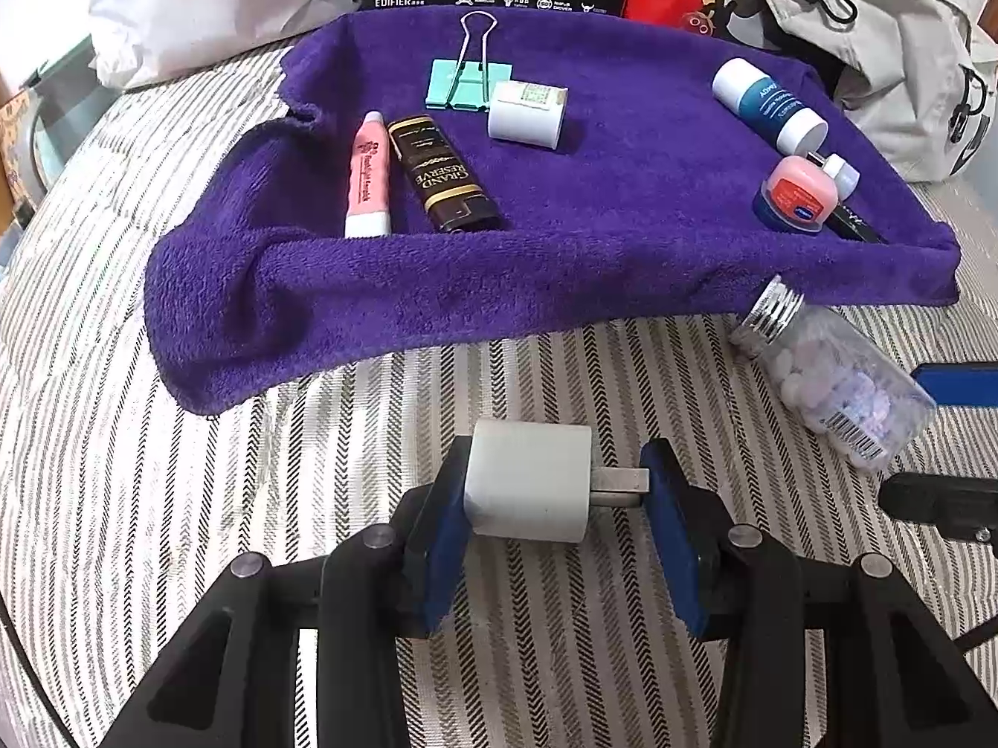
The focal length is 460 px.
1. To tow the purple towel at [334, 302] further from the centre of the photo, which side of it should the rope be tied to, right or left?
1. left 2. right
1
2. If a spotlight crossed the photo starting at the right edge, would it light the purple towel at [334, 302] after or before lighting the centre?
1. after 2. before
1
